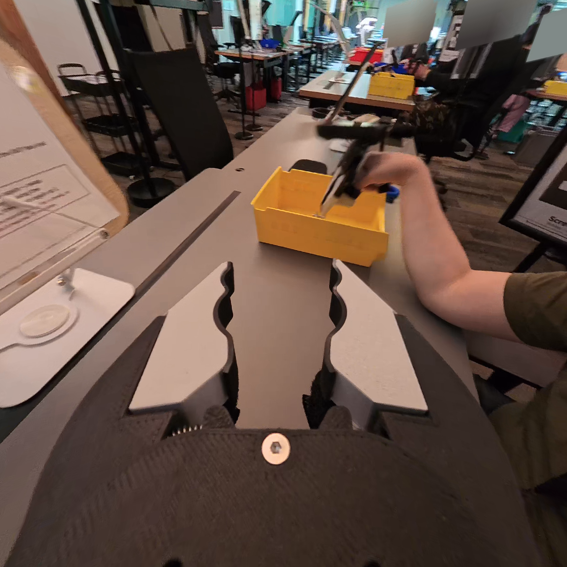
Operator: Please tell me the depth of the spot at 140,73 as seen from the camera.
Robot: 720 millimetres
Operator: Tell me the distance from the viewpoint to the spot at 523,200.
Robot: 646 millimetres
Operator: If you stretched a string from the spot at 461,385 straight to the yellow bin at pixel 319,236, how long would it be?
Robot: 458 millimetres
